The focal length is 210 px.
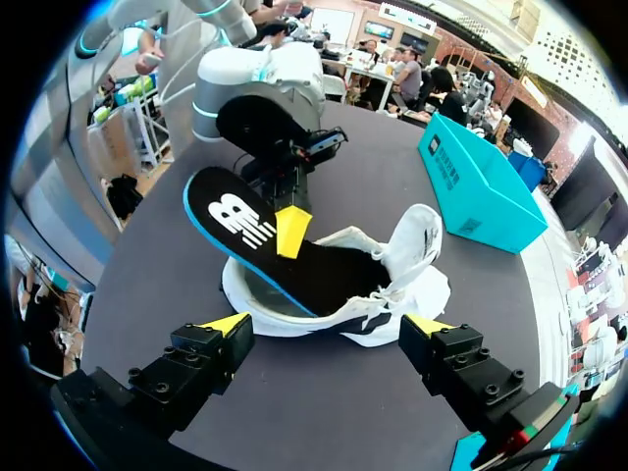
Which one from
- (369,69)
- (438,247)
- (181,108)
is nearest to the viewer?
(438,247)

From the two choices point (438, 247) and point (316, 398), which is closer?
point (438, 247)

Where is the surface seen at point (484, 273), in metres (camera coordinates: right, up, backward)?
(0.335, -0.068, -0.347)

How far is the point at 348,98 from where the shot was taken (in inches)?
88.98

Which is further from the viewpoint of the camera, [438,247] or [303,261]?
[303,261]

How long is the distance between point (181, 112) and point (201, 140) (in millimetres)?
333

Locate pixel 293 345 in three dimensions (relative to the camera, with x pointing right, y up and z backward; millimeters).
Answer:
(-42, -128, -228)

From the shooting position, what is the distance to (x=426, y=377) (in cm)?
7.3

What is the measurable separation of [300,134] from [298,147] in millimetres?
15

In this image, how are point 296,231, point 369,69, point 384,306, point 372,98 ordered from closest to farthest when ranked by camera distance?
point 296,231
point 384,306
point 369,69
point 372,98

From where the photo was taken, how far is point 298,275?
0.167m

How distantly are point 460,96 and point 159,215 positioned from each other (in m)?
1.985

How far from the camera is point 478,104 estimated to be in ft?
8.146

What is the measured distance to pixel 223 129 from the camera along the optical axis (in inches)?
6.01

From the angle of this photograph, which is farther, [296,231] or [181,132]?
[181,132]

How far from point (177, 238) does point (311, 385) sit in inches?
11.60

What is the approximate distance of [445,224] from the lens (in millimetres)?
394

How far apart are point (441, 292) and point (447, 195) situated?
261 mm

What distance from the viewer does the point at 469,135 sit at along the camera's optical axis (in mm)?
500

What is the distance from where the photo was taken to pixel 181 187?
12.97 inches

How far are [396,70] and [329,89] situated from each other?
5.395 ft

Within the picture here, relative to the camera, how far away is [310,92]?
8.07 inches

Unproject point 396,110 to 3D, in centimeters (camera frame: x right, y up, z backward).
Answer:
(74.5, 141.2, -181.6)
